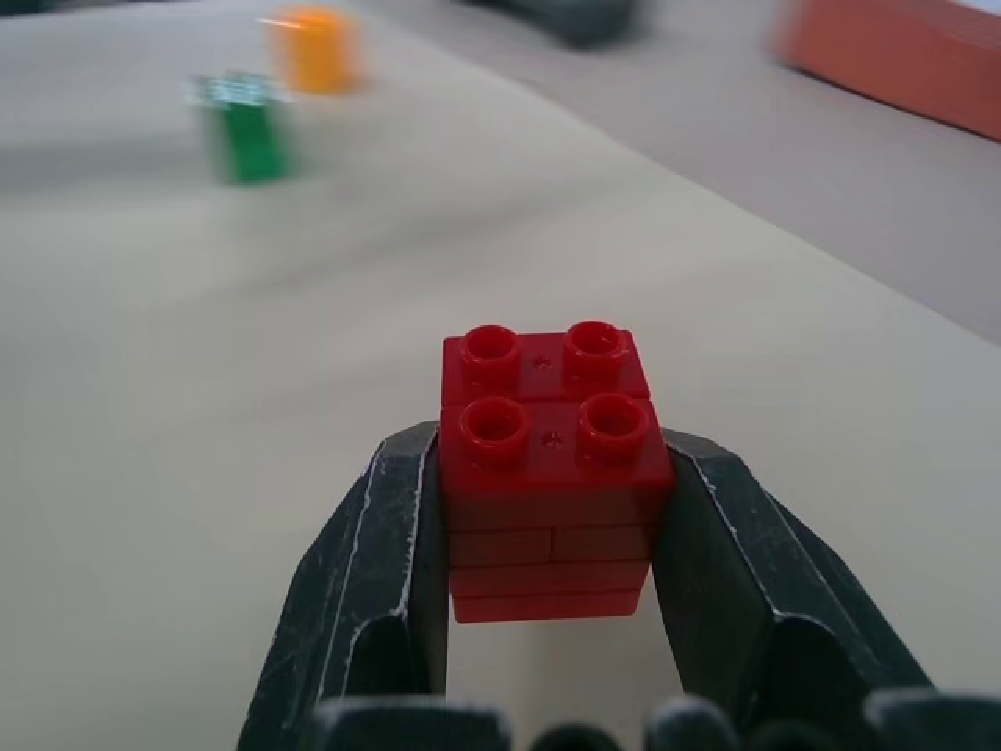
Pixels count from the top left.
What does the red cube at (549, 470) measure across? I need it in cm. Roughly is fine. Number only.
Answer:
3
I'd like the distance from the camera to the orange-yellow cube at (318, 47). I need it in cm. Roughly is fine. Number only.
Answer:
35
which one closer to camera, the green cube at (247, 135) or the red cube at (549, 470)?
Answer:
red cube
